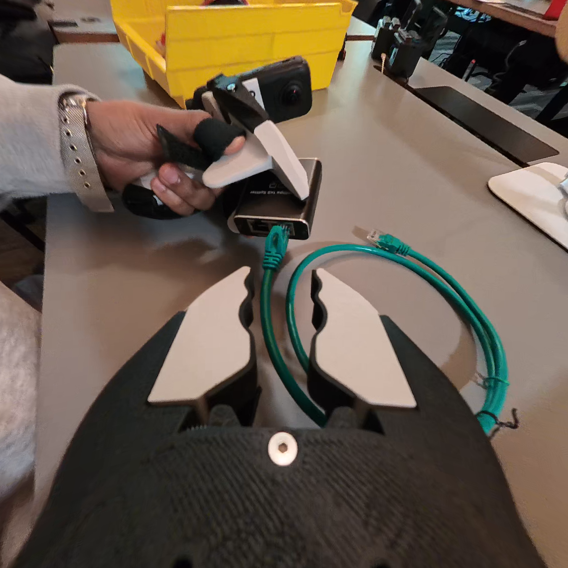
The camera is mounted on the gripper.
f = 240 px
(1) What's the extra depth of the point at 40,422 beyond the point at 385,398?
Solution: approximately 74 mm
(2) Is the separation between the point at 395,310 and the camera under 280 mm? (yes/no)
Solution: yes
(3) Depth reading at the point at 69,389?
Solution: approximately 149 mm
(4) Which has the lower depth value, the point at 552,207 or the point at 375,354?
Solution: the point at 375,354
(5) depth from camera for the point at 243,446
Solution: approximately 51 mm
